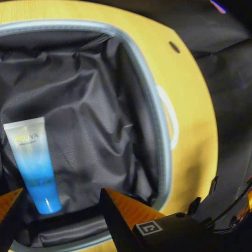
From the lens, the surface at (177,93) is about 15 in away.
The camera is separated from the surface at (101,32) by 6 in.
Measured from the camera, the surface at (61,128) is 6 in away.
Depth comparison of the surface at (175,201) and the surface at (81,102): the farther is the surface at (175,201).
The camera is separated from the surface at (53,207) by 5 in.
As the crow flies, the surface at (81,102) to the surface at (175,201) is 17 in.
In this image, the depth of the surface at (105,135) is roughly 7 in.
